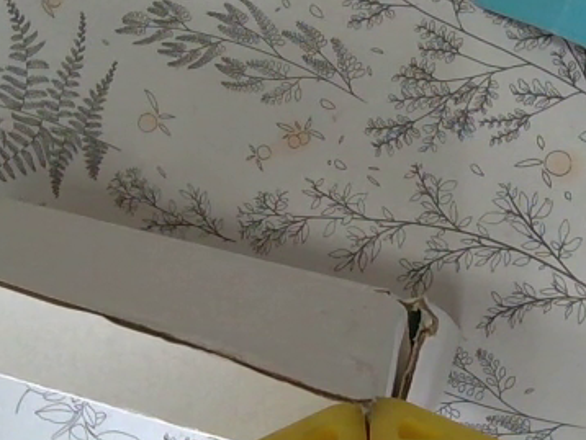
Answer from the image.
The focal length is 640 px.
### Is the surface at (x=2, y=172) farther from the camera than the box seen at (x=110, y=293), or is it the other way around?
surface at (x=2, y=172)

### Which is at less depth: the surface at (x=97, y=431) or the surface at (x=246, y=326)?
surface at (x=246, y=326)

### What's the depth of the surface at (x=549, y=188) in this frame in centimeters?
21.3

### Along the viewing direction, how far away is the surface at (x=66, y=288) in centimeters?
13.5

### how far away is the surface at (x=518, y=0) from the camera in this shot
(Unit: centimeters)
21.1

